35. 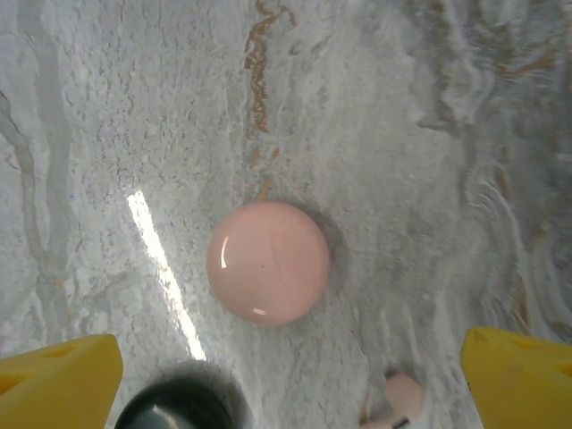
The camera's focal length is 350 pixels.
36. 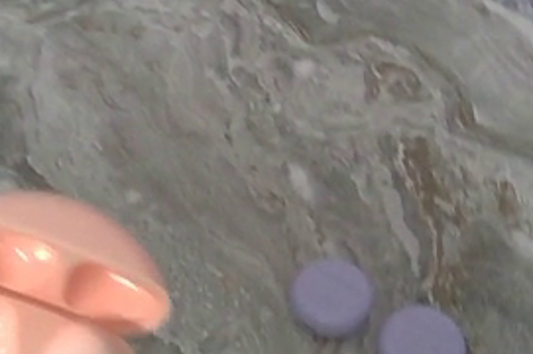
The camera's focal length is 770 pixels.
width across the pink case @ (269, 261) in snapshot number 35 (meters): 0.049
